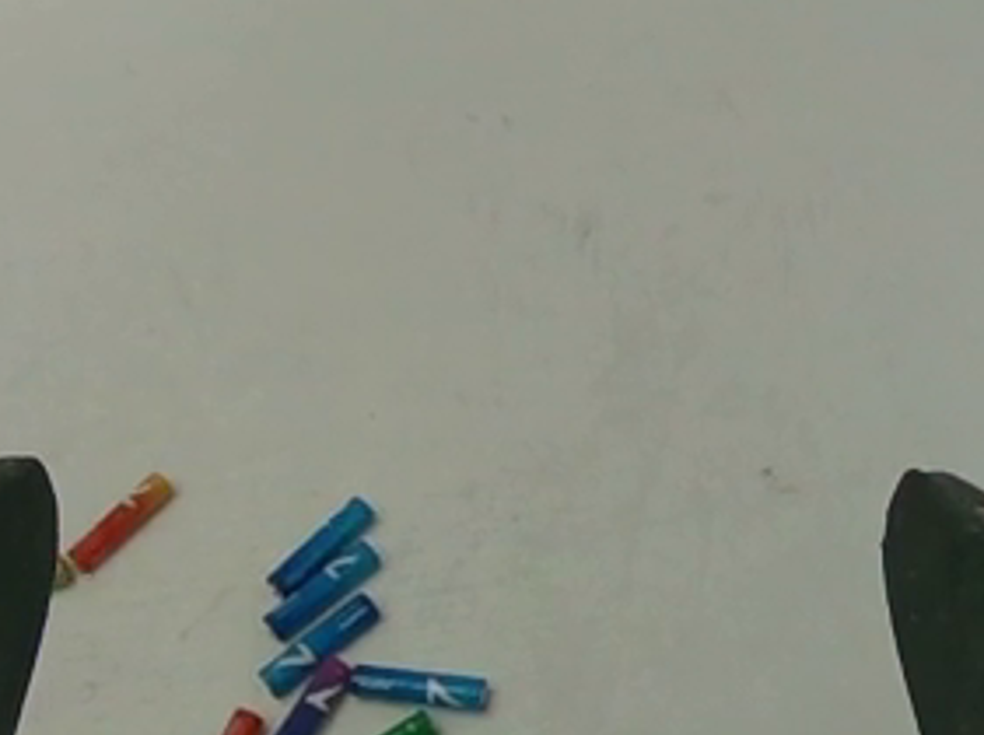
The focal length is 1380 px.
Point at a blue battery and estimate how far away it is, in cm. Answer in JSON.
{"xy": [362, 614], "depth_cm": 44.9}
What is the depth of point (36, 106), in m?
0.662
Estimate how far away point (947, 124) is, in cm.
56.7
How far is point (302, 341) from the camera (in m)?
0.540
